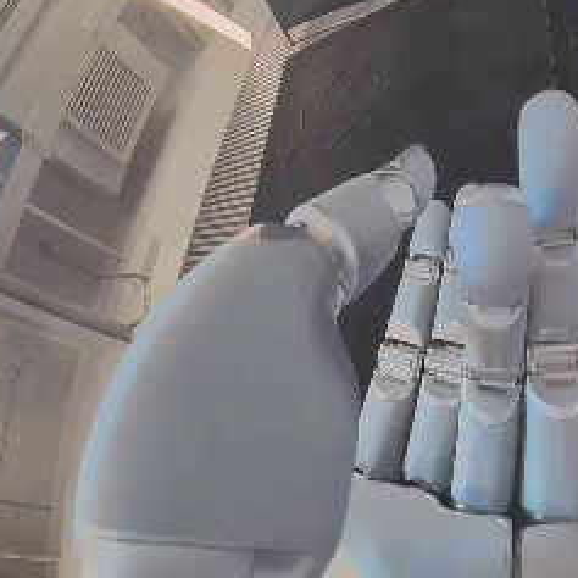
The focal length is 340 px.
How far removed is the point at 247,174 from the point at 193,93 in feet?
4.115

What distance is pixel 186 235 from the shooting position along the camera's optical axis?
152.0 centimetres

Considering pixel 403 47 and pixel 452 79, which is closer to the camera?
pixel 452 79

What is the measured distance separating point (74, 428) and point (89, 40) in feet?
5.551

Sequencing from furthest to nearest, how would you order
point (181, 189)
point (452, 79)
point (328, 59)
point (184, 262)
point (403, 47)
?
1. point (181, 189)
2. point (184, 262)
3. point (328, 59)
4. point (403, 47)
5. point (452, 79)

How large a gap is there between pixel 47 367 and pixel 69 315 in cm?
45.9

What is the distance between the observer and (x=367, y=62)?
0.999 metres

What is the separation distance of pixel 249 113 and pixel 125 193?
3.379 ft

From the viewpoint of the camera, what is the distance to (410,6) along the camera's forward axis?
3.079 ft

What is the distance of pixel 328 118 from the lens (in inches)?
41.37

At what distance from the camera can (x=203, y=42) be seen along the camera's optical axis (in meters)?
2.247

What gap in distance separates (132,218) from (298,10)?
1.418 m

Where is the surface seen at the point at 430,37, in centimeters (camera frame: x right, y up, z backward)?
(41.6, 62.5, -83.9)

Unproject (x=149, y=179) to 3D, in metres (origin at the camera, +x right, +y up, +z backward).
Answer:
(-0.929, 0.572, -2.061)

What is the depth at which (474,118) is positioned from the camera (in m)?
0.681

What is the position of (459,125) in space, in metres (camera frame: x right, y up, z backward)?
(0.414, 0.329, -0.705)

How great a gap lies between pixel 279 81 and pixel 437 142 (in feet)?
2.838

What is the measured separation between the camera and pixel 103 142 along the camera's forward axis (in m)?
1.742

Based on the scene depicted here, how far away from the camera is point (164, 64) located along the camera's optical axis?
2.090 metres

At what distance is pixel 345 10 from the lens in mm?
1199

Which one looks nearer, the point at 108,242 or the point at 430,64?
the point at 430,64

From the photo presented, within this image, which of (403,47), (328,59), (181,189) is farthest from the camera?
(181,189)

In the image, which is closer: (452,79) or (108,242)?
(452,79)
